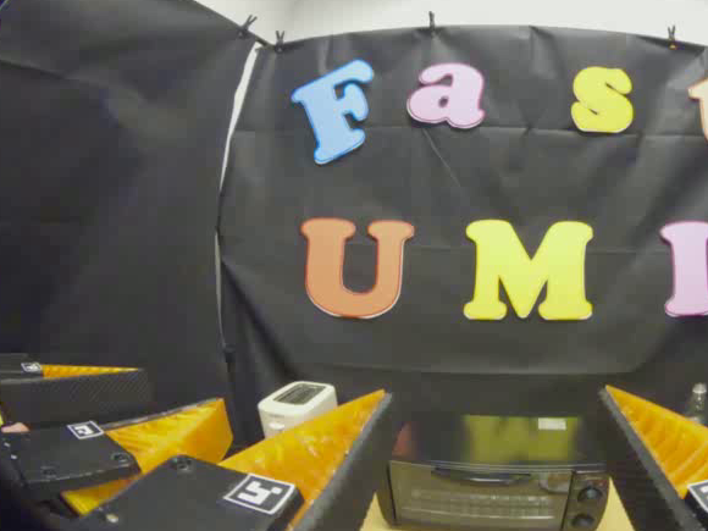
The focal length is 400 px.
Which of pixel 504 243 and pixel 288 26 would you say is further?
pixel 288 26

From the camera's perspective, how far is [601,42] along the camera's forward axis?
84.2 cm

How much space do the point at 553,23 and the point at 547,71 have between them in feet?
0.818

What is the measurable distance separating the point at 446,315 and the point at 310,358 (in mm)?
411

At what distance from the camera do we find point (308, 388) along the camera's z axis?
0.926 metres

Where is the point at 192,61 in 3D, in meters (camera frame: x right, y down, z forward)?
(-0.551, -0.638, 0.936)

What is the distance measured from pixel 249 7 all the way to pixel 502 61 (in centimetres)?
121.6

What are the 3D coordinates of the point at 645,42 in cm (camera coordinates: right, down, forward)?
(84.7, -83.1, 78.2)

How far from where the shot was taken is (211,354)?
42.68 inches

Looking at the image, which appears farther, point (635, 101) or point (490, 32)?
point (490, 32)

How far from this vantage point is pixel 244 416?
45.26 inches

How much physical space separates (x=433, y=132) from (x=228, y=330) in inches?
34.90

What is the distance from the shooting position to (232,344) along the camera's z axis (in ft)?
3.699

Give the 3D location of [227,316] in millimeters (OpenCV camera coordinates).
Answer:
(-393, 172, 1128)

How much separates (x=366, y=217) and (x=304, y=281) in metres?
0.269

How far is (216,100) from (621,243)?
1.266 metres

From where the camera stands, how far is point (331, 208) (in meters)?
1.103

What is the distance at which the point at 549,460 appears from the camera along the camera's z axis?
46.4cm

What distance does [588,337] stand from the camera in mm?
885

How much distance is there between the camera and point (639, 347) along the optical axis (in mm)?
820
